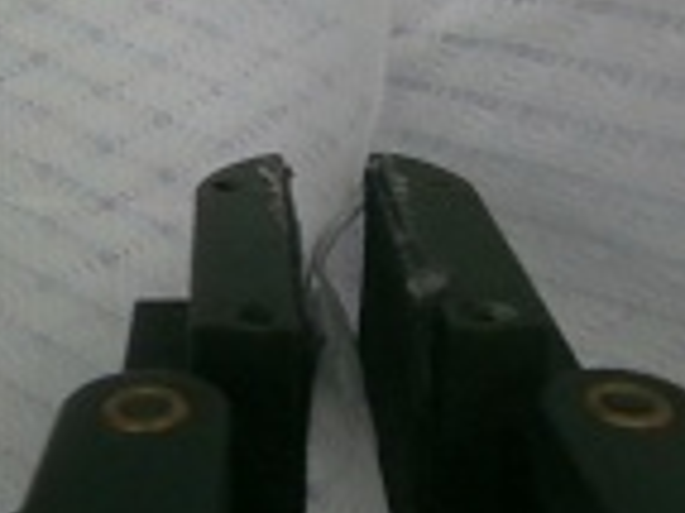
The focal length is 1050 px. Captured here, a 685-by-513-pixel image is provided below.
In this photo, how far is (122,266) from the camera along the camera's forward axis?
110mm

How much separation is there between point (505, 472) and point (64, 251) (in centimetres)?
5.6

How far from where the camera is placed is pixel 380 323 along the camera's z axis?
3.52 inches

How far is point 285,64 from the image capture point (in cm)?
12.1

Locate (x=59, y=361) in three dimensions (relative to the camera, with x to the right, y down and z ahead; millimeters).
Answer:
(-29, 11, 106)

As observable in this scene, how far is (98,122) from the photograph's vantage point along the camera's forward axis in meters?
0.117

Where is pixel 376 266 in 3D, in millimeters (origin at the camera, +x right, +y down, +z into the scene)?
(3, 1, 93)

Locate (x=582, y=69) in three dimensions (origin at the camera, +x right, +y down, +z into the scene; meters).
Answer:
(0.028, -0.022, 0.123)

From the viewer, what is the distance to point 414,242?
0.087 metres

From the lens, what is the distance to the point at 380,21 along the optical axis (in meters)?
0.121

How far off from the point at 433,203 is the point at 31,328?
45 millimetres

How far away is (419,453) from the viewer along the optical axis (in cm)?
7.9

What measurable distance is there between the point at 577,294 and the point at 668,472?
0.049 meters

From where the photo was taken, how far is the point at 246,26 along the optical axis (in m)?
0.123

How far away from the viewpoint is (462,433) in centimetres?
7.7
